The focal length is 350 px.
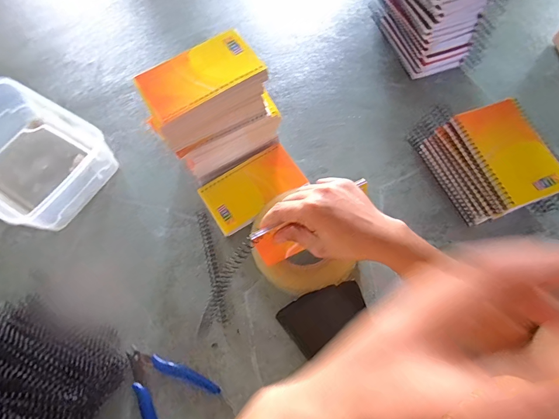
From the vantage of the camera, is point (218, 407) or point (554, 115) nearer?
point (218, 407)

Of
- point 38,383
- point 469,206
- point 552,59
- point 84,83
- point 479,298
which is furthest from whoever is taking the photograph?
point 84,83

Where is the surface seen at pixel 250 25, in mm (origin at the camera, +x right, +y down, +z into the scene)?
(-51, -335, 638)

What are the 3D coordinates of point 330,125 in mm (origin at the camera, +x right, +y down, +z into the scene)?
(83, -134, 543)

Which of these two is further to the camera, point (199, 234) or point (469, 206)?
point (199, 234)

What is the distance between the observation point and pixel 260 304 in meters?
0.44

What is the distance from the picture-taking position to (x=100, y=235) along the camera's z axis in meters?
0.51

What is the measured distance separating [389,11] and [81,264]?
598 mm

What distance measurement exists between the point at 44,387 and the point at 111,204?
0.24 meters

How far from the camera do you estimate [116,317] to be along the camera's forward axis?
465mm

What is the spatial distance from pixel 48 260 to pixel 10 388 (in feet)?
0.58

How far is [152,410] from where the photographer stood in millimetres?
413

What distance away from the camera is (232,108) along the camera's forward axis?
0.42 metres

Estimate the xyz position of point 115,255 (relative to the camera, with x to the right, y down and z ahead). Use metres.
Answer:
(-0.221, 0.063, 0.498)

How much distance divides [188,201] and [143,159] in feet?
0.36

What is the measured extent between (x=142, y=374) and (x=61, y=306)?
13.9 cm

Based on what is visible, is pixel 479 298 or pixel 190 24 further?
pixel 190 24

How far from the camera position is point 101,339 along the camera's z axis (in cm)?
44.7

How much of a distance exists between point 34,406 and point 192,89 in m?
0.36

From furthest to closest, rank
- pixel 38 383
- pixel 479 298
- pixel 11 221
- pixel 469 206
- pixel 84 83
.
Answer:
pixel 84 83, pixel 11 221, pixel 469 206, pixel 38 383, pixel 479 298

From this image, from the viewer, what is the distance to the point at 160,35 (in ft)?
2.22

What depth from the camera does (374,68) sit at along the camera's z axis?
0.57 metres

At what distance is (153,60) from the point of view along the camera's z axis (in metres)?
0.65
